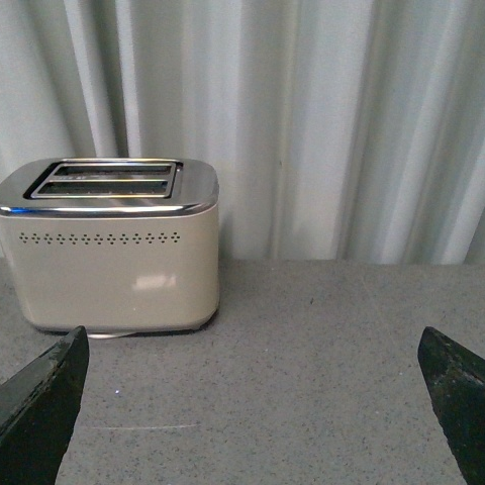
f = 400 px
Stitching this image onto the left end of a panorama, would the toaster sit nearer the stitch line than the far edge? Answer in JSON. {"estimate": "no"}
After turning this image 90 degrees to the left, is the toaster in the bottom or top half? Answer in JSON. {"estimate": "bottom"}
